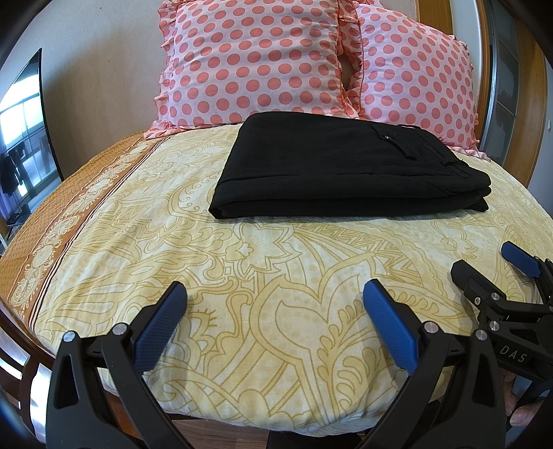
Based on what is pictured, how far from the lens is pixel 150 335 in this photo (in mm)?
67

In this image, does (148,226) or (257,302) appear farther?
(148,226)

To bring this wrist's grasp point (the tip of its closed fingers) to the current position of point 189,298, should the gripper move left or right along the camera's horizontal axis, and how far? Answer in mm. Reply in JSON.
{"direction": "left", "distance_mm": 52}

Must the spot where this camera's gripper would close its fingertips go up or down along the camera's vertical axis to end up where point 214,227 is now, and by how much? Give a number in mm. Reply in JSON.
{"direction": "up", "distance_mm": 33}

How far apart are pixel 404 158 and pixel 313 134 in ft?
0.41

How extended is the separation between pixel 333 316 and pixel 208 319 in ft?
0.22

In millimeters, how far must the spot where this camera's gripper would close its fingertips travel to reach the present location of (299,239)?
37

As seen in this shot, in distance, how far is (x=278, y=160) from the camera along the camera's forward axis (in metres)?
0.21

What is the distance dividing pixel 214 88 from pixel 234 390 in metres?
0.49

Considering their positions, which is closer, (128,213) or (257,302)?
(257,302)

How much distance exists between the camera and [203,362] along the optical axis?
0.09 m

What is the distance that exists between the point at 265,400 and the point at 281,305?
0.178ft

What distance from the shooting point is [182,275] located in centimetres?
12.8

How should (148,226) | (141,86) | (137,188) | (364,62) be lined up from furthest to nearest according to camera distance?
(141,86) → (364,62) → (137,188) → (148,226)

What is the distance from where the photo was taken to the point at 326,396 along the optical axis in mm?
71

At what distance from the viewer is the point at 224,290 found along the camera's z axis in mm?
120

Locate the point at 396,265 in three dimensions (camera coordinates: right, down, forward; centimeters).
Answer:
(8.4, 2.7, 13.0)

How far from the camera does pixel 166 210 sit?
0.604 feet

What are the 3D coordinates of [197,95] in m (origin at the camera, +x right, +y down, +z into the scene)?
(-0.174, -0.288, 0.384)

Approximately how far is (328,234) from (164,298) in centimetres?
11.8

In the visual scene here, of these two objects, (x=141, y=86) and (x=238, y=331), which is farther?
(x=141, y=86)

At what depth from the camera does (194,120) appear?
42.4 centimetres

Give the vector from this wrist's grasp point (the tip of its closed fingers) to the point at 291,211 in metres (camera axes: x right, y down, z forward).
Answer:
(0.013, -0.046, 0.036)

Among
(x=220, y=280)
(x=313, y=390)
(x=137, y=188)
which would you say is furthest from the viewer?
(x=137, y=188)

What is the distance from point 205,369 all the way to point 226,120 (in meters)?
0.46

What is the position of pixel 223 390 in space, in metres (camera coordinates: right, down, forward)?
(-0.024, 0.076, 0.073)

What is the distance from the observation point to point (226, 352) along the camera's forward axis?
0.09 meters
